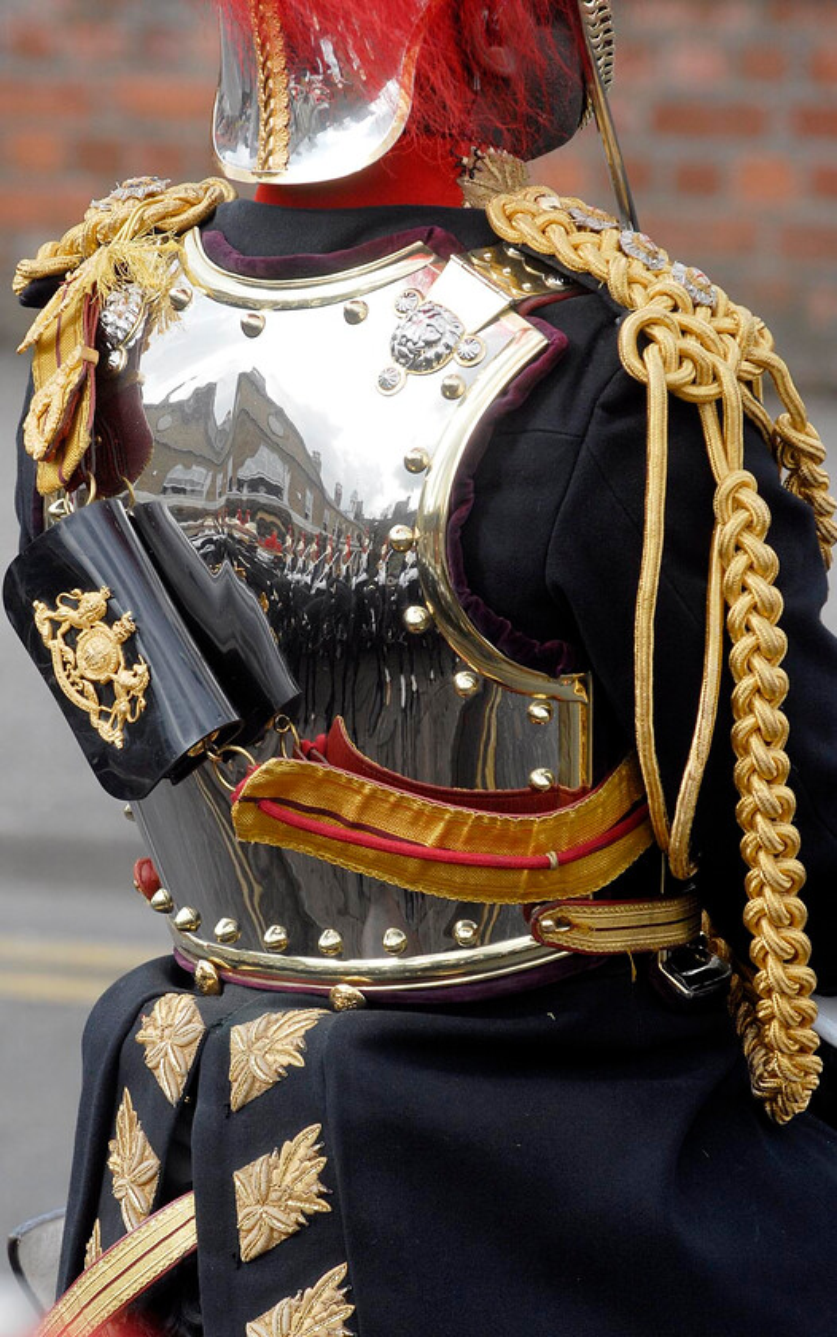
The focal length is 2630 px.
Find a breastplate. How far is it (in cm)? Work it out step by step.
Position in the image: (346, 583)
Opposite edges: (339, 277), (358, 978)
Size in the image = sqrt((358 - 339)^2 + (978 - 277)^2) = 701 px
Actual size ≈ 41.0 cm
Distance from the camera = focal length * actual size / size in the image = 2630 * 41.0 / 701 = 153.8 cm
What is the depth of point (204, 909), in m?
1.65
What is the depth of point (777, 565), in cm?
150.6
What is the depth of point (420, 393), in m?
1.51
